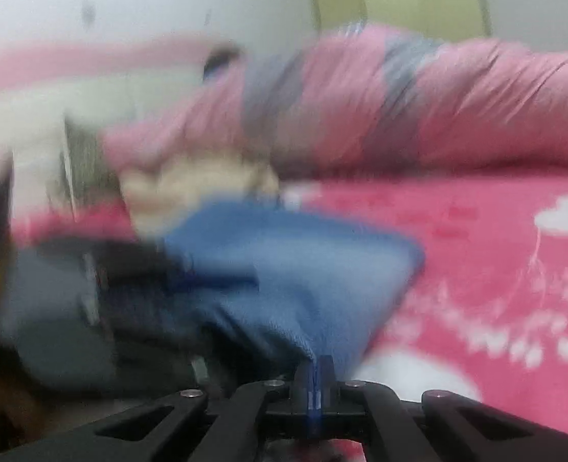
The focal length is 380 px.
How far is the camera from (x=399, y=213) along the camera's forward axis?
521 mm

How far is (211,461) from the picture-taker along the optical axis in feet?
0.192

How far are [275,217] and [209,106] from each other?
51.8 cm

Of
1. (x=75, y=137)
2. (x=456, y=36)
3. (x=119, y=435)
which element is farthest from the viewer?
(x=456, y=36)

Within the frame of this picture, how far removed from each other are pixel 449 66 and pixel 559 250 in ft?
1.446

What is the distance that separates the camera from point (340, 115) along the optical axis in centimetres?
71.3

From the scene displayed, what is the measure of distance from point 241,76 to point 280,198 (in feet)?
0.931

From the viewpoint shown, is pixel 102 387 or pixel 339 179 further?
pixel 339 179

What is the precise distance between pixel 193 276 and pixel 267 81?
1.979 feet

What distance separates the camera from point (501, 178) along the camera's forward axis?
0.624m

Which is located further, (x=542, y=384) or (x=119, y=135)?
(x=119, y=135)

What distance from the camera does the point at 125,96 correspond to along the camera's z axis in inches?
48.10

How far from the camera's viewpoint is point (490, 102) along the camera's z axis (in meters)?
0.592

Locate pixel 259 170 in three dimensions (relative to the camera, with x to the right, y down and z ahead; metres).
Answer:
(-0.045, -0.113, 0.703)

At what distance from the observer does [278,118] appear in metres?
0.751

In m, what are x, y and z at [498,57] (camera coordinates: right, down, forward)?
(0.396, -0.346, 0.590)

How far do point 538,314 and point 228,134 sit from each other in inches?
27.31

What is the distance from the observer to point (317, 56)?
2.314 feet

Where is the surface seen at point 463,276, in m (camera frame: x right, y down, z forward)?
(0.153, 0.037, 0.300)

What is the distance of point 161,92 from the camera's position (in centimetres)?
134.4

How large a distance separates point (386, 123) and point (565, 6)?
7.353 ft

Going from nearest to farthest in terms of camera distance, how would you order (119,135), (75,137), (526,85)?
(526,85) → (119,135) → (75,137)
